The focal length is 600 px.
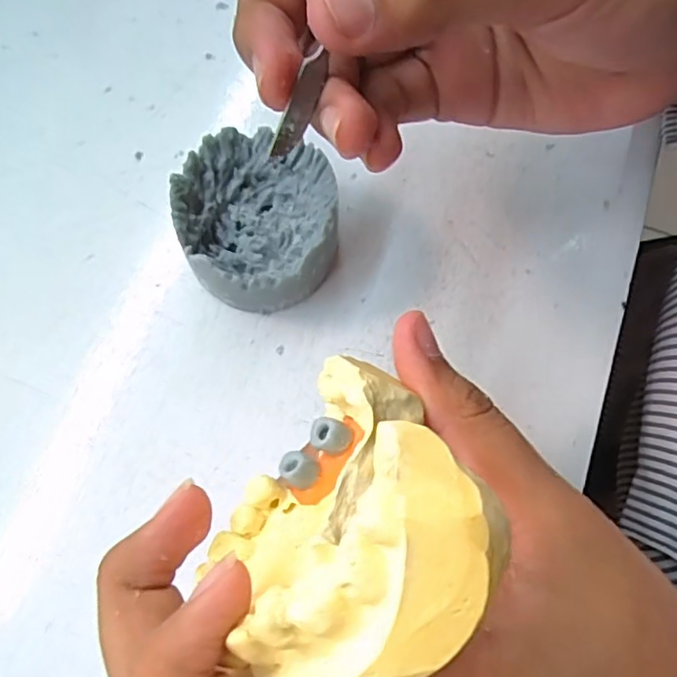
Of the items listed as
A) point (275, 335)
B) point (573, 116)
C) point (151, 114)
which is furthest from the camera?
point (151, 114)

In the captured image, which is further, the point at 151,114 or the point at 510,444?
the point at 151,114

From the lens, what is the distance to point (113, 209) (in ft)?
0.677

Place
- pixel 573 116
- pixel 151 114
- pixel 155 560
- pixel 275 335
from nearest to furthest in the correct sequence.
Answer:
pixel 155 560 → pixel 573 116 → pixel 275 335 → pixel 151 114

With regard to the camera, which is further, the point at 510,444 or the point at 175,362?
the point at 175,362

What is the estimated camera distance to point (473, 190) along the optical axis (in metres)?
0.213

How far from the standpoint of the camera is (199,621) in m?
0.093

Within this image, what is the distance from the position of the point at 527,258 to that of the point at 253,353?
98 mm

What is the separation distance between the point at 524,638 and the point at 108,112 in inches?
8.19

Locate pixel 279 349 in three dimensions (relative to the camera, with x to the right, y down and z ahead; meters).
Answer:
(-0.019, 0.004, 0.193)

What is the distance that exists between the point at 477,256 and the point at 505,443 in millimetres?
92

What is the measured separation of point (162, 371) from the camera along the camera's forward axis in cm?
18.8

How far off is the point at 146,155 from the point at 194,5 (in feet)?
0.223

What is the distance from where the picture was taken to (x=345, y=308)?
7.79 inches

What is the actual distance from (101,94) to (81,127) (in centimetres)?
1.6

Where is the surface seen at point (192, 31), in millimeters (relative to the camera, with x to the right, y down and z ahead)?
(-56, -117, 230)

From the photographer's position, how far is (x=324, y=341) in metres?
0.195

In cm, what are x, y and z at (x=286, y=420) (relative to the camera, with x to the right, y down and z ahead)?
(-1.6, 2.5, 18.6)

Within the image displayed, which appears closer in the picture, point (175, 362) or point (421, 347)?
point (421, 347)

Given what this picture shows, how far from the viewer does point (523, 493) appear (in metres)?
0.126

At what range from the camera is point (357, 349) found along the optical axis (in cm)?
19.4

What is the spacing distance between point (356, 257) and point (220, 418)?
0.227ft

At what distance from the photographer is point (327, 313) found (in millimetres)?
197
